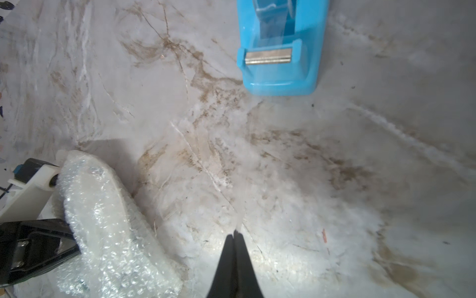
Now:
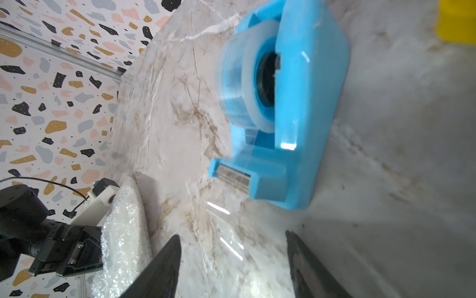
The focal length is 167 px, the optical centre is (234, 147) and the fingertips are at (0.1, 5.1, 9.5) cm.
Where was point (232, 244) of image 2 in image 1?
[245, 153]
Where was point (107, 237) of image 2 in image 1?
[76, 210]
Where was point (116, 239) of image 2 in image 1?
[88, 211]
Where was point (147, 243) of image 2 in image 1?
[133, 202]
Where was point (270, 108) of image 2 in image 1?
out of view
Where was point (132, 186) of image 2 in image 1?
[86, 154]
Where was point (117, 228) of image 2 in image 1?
[85, 199]
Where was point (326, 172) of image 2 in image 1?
[327, 56]
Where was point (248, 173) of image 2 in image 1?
[285, 46]
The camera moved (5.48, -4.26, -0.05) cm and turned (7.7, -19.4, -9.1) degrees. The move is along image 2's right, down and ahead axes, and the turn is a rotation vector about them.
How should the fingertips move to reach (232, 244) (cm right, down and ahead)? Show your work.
Same point in image 1: (245, 153)
Lens distortion: small
Without the rotation = (245, 153) rotated by (-7.7, 19.4, 9.1) degrees = (303, 184)
Parallax in x = 303 - 232 = 71 px
Pixels from centre = 303 - 234 = 69 px
Depth = (focal length * move right - pixels from centre * move ahead) / parallax = (167 * 5.48 - 69 * (-0.05)) / 71 = (915.16 - (-3.45)) / 71 = 918.61 / 71 = 12.9 cm
Right of the camera: about -0.2 cm
Down from the camera: about 7.0 cm
From the fingertips = (right, down, depth) - fingertips = (-0.2, 7.0, 12.9) - (0.1, 5.1, 9.5) = (-0.3, 1.9, 3.4) cm
Would the fingertips close on that exact spot? no
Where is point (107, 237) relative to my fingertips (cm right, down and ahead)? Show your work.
Same point in image 1: (76, 210)
Lens distortion: small
Without the rotation = (76, 210) rotated by (-7.7, 19.4, 9.1) degrees = (148, 202)
Parallax in x = 148 - 107 = 41 px
Pixels from centre = 148 - 234 = -86 px
Depth = (focal length * move right - pixels from centre * move ahead) / parallax = (167 * 5.48 - (-86) * (-0.05)) / 41 = (915.16 - 4.3) / 41 = 910.86 / 41 = 22.2 cm
Right of the camera: about -16.9 cm
Down from the camera: about 11.1 cm
From the fingertips = (right, down, depth) - fingertips = (-16.9, 11.1, 22.2) - (0.1, 5.1, 9.5) = (-17.0, 6.0, 12.7) cm
Would the fingertips close on that exact spot? no
